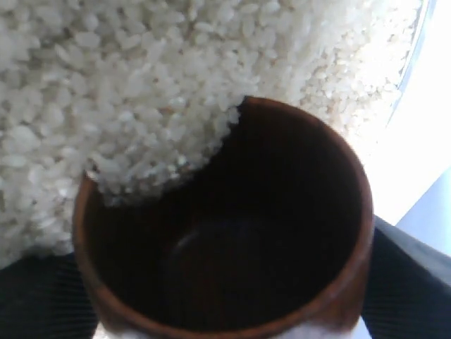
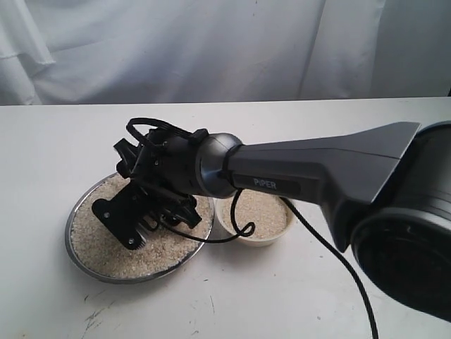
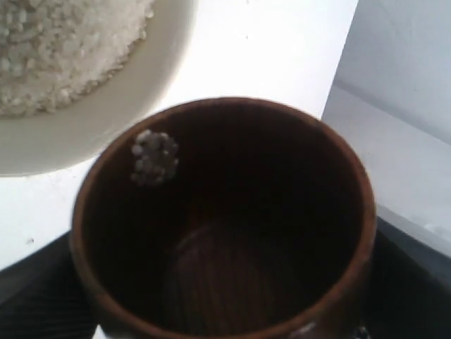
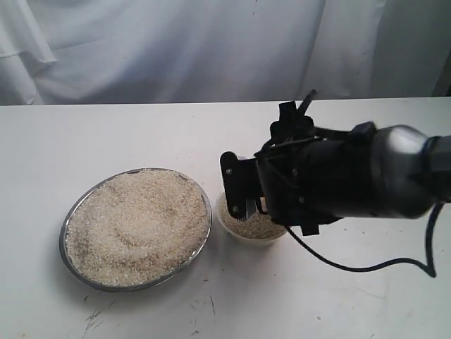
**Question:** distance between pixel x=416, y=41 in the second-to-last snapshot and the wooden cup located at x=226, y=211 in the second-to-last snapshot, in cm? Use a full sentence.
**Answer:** The wooden cup located at x=226, y=211 in the second-to-last snapshot lies at a distance from pixel x=416, y=41 in the second-to-last snapshot of about 57.8 cm.

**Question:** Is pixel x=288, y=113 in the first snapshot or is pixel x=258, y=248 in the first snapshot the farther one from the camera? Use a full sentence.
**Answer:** Between pixel x=288, y=113 in the first snapshot and pixel x=258, y=248 in the first snapshot, the more distant from the lens is pixel x=258, y=248 in the first snapshot.

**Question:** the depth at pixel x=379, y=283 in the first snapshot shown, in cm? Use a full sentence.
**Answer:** The estimated depth of pixel x=379, y=283 in the first snapshot shown from the camera is 9.4 cm.

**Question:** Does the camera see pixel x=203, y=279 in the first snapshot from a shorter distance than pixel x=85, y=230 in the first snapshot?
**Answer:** No

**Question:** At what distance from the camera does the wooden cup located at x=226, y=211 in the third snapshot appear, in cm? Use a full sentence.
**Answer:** In camera coordinates, the wooden cup located at x=226, y=211 in the third snapshot has a depth of 13.1 cm.

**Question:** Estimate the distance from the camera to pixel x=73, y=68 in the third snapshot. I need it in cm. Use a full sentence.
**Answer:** Pixel x=73, y=68 in the third snapshot appears at a camera distance of 15.2 cm.

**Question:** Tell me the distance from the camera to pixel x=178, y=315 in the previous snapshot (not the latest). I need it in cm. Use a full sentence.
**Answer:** The camera depth at pixel x=178, y=315 in the previous snapshot (not the latest) is 11.6 cm.

